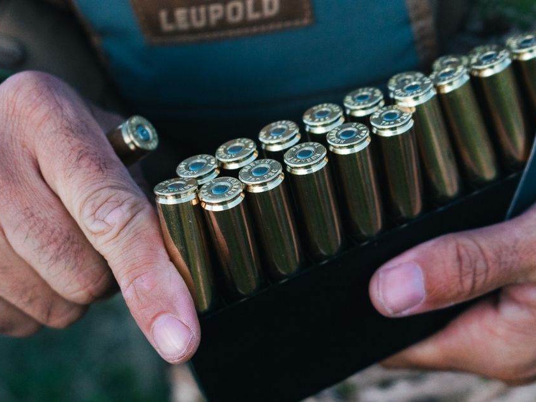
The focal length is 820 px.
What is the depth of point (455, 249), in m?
0.28
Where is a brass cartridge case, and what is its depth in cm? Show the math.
Location: (186, 237)
Edge pixels: (170, 180), (205, 310)
Size in pixels = sqrt((205 - 170)^2 + (310 - 180)^2) = 135 px
Real size: about 4.0 cm
Depth = focal length * real size / size in pixels = 820 * 4.0 / 135 = 24.3 cm
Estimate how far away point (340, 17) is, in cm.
32.3
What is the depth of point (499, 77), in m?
0.29
